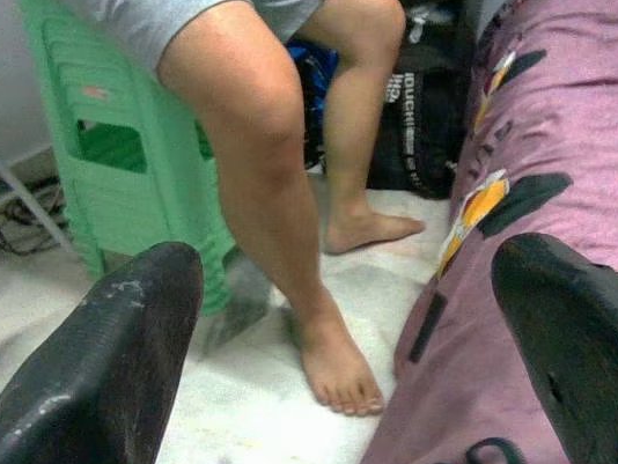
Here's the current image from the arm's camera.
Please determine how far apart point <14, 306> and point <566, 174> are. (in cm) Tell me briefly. Close to 107.7 cm.
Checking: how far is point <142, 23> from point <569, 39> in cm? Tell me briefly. 73.7 cm
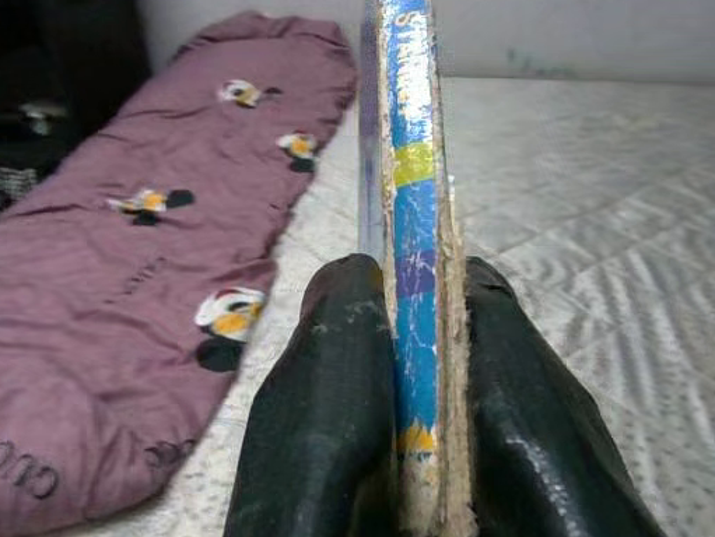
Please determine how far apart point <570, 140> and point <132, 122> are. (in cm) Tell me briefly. Close to 89.4 cm.
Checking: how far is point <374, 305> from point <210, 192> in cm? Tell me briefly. 91.6 cm
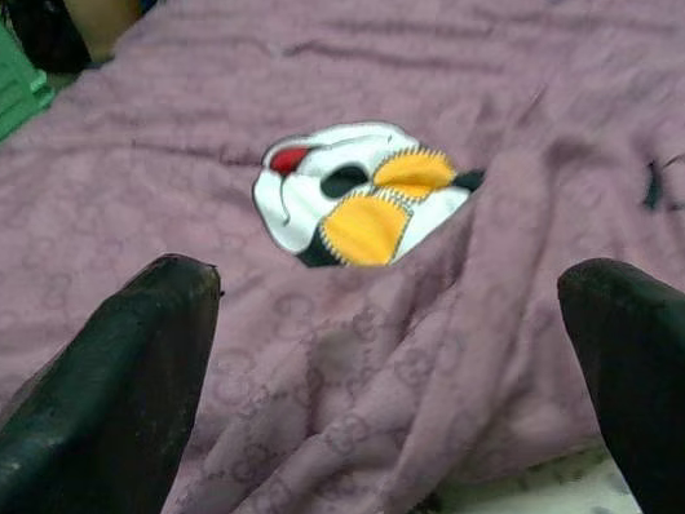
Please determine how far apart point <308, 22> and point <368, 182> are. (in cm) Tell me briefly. Close to 20.0 cm.
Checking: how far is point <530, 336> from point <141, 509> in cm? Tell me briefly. 11.1 cm
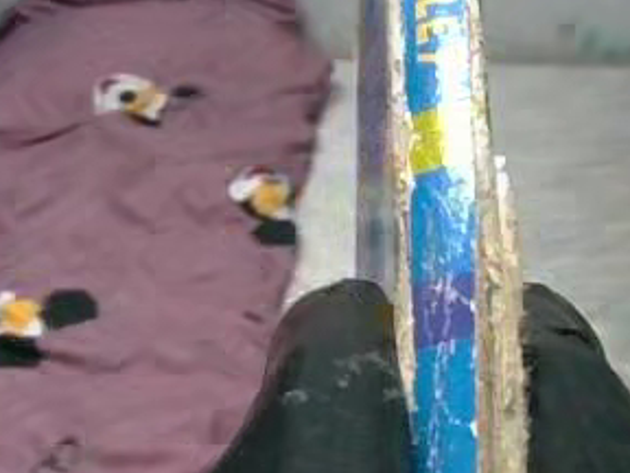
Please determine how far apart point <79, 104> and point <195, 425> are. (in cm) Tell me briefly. Close to 61.4 cm.
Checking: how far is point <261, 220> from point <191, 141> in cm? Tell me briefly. 19.4 cm
